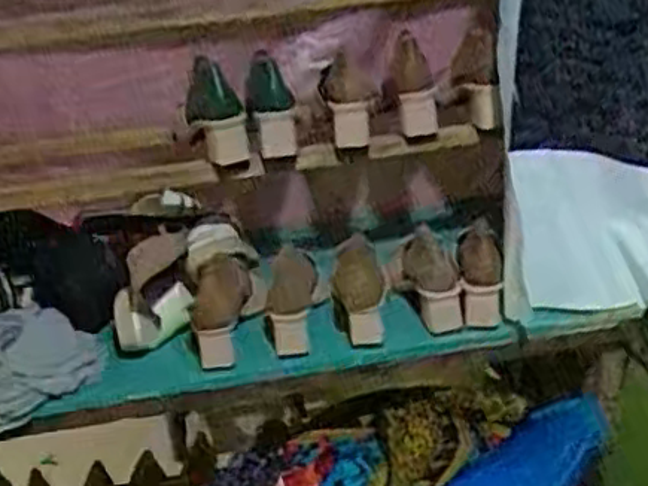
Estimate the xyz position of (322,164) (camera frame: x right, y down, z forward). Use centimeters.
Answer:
(-0.2, -10.8, 121.5)

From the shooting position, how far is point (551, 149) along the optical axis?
45.65 inches

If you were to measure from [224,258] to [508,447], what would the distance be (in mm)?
464

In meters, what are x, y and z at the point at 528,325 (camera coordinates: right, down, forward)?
(0.280, 0.114, 1.213)

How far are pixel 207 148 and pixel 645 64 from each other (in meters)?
0.564

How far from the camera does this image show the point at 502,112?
1.095 meters

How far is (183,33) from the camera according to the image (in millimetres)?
1176

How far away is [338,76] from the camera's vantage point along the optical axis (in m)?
1.261

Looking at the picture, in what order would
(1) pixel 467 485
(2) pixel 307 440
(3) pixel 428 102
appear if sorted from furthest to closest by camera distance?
(2) pixel 307 440
(3) pixel 428 102
(1) pixel 467 485

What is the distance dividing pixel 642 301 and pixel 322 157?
1.559ft

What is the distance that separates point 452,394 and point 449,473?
20.3 cm

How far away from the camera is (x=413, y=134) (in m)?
1.168

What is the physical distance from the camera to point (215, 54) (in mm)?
1251

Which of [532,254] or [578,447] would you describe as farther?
[532,254]

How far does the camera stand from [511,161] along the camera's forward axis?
44.80 inches

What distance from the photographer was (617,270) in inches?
47.62

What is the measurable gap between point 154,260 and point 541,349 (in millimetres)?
558

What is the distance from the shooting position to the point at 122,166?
1232mm

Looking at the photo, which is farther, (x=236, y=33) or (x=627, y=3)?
(x=236, y=33)

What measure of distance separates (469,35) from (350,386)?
0.528m

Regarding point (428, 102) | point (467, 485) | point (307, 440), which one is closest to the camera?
point (467, 485)

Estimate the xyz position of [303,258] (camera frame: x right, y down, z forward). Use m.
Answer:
(-0.029, 0.022, 1.238)

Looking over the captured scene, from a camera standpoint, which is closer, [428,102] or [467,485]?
[467,485]
